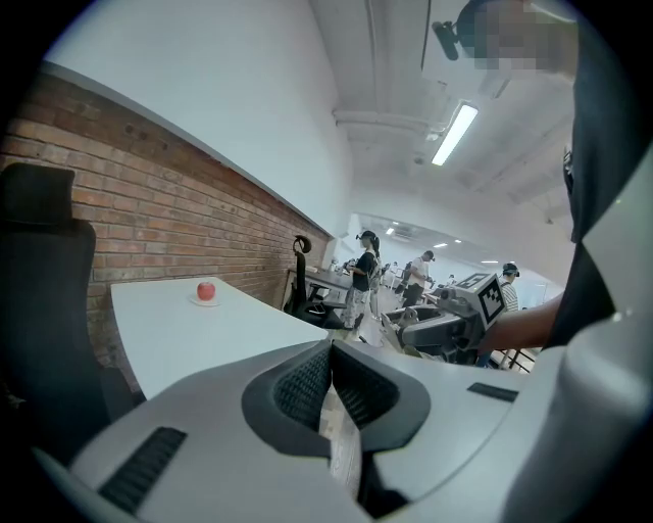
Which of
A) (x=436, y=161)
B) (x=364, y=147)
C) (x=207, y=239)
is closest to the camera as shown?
(x=207, y=239)

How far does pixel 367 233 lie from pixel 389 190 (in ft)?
5.60

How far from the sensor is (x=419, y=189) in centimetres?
285.9

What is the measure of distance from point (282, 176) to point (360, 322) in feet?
7.51

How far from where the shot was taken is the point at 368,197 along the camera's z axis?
123.64 inches

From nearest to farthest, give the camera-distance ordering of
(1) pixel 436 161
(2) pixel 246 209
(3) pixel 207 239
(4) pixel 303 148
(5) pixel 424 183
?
(3) pixel 207 239, (2) pixel 246 209, (4) pixel 303 148, (1) pixel 436 161, (5) pixel 424 183

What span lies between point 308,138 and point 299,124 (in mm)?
211

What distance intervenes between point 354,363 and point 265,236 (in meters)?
1.42

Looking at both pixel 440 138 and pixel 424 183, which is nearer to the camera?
pixel 440 138

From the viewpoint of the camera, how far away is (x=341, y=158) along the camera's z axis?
7.224 ft

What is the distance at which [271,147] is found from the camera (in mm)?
878

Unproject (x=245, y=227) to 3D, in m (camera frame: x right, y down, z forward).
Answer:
(-0.637, -0.279, 1.063)

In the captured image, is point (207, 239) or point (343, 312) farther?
point (343, 312)

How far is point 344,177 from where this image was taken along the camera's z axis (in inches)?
103.84

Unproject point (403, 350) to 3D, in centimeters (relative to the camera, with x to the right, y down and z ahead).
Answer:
(10.8, 12.8, 19.7)

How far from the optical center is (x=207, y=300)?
559 mm

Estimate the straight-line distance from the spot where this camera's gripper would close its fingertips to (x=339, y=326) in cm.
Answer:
142.7

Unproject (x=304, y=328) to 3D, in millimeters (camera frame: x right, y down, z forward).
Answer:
(-110, 280, 640)

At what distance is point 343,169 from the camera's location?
243.3cm

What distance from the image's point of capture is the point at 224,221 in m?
0.87

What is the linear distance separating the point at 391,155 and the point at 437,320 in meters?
3.23

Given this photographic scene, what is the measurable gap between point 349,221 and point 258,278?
95.69 inches

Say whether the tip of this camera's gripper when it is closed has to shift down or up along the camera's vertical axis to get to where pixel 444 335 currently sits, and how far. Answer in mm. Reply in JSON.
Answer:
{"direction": "down", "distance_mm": 50}

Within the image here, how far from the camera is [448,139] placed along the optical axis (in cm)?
132.6

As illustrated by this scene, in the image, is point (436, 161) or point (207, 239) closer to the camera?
point (207, 239)

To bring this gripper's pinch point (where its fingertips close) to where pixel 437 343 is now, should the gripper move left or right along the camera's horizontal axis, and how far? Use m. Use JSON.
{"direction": "right", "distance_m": 0.149}

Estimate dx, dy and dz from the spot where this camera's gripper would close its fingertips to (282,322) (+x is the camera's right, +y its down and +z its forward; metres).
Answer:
(-0.214, 0.198, 0.519)
